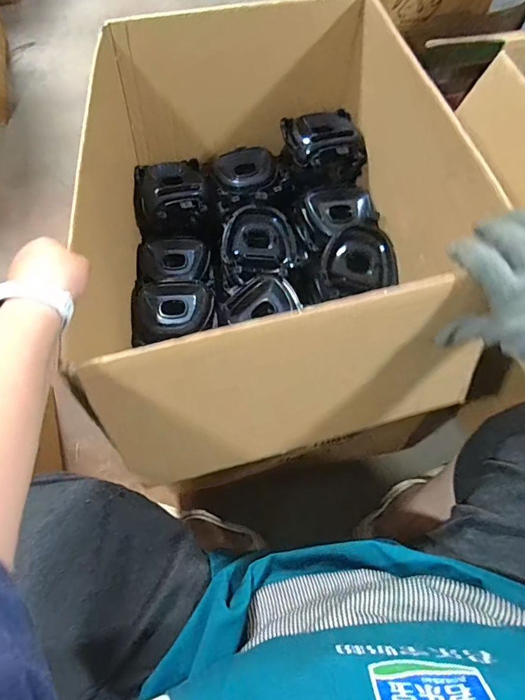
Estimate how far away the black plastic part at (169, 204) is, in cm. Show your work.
Edges: (133, 199), (214, 200)
Real span ≈ 15.7 cm
Apparent span = √((214 − 133)² + (200 − 199)²) = 81 px
Focal length ≈ 440 px
Depth = focal length × real span / apparent span = 440 × 15.7 / 81 = 85.3 cm
